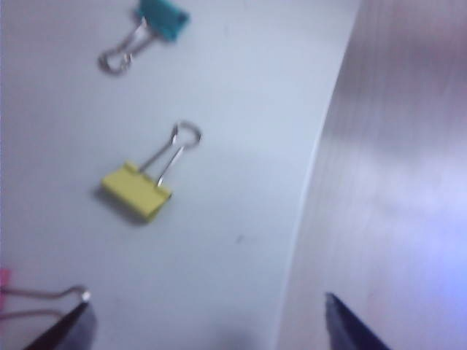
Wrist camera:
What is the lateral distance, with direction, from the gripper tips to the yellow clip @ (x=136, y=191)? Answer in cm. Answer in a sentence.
To be in line with the yellow clip @ (x=136, y=191), the fingertips should slide 3.4 cm to the left.
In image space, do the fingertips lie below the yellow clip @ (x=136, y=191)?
Yes.
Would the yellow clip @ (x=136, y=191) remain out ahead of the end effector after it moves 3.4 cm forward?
yes
